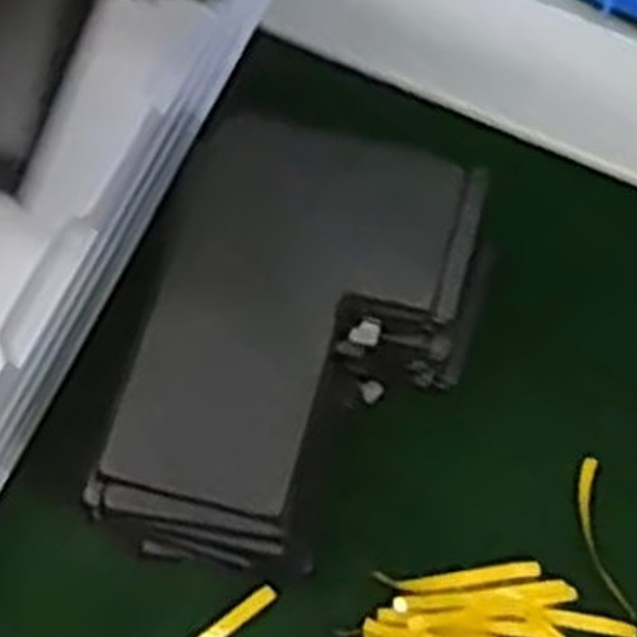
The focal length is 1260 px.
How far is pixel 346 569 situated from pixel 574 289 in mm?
89

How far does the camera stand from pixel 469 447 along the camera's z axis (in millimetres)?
304

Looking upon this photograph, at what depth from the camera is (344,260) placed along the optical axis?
28.6 cm

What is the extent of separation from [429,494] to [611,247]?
78 mm

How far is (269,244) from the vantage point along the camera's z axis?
0.938 feet

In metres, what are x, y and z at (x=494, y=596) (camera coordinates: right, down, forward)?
(0.041, 0.064, 0.295)

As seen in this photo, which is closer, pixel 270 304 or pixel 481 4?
pixel 270 304

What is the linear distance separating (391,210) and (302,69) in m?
0.072

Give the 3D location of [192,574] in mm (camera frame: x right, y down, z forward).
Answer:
(-29, 59, 297)

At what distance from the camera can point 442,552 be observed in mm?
298

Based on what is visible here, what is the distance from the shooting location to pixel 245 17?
34.3 centimetres

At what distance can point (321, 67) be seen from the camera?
34.4 cm

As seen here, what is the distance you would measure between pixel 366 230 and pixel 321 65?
7.6 centimetres

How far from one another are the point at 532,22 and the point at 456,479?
0.438 ft

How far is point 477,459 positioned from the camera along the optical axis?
0.997ft

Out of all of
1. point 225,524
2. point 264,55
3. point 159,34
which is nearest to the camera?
point 225,524

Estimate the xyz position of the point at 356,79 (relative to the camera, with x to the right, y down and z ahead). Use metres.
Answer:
(0.010, -0.066, 0.345)

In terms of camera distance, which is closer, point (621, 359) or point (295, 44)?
point (621, 359)

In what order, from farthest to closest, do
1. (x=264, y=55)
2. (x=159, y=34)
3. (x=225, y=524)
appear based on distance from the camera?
(x=264, y=55) > (x=159, y=34) > (x=225, y=524)

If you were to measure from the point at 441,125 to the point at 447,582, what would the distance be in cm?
11.9

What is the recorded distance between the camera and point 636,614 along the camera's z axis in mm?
292

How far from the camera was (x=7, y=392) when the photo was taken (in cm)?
29.3
